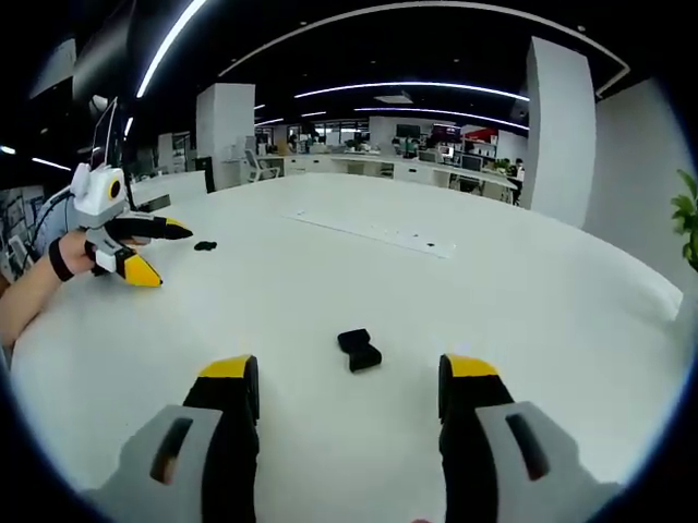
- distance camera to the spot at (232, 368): 8 cm
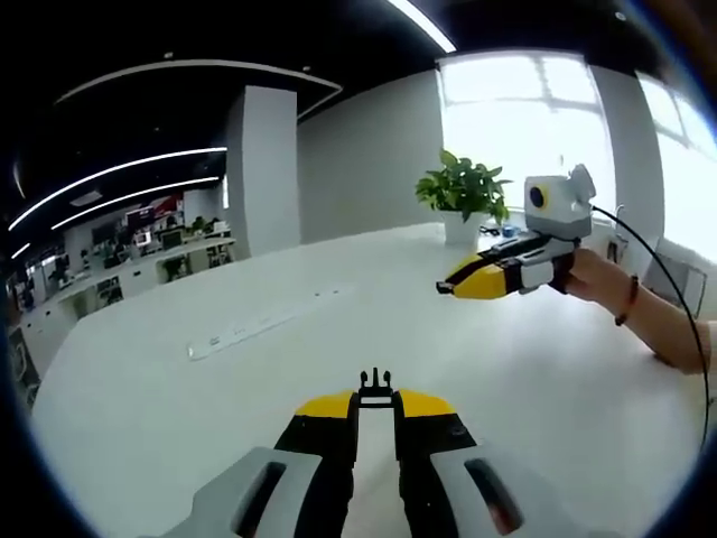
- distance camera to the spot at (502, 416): 14 cm
